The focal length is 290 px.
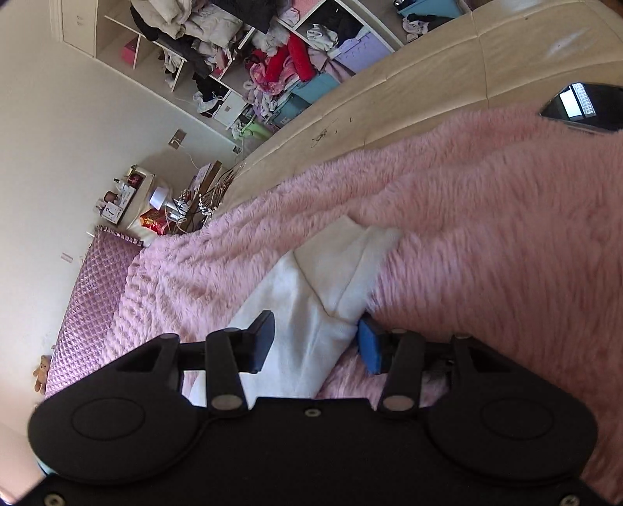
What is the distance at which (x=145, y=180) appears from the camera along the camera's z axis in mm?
1788

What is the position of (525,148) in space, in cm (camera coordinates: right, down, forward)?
(12.2, -6.0, 12.8)

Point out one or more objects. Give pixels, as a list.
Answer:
- sleeve [311, 311]
- cluttered nightstand [143, 202]

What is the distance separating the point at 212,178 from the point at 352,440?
4.653 ft

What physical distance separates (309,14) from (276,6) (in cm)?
19.2

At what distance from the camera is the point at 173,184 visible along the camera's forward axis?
2.055 metres

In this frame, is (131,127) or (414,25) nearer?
(414,25)

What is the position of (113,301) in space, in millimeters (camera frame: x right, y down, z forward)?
(-1304, 323, 1524)

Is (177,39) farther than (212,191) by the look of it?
Yes

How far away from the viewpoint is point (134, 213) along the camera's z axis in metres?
1.702

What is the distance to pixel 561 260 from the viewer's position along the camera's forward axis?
0.088m

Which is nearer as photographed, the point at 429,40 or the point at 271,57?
the point at 429,40

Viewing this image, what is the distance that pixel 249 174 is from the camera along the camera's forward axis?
897 millimetres

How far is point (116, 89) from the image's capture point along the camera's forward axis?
69.25 inches

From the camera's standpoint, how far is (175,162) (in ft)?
6.912

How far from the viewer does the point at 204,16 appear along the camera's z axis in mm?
1266

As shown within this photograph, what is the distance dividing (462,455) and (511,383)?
29mm

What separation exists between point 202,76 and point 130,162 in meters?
0.875
